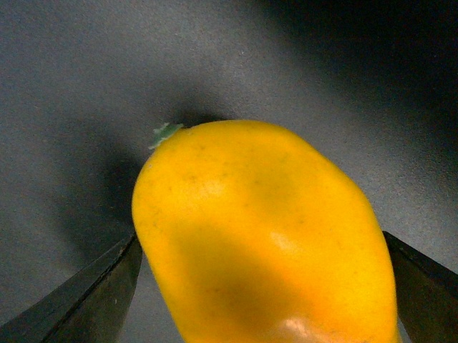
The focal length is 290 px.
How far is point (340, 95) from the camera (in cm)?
10.7
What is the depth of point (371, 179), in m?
0.119
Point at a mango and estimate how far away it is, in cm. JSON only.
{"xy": [264, 236], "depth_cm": 6.7}
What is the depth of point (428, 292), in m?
0.075
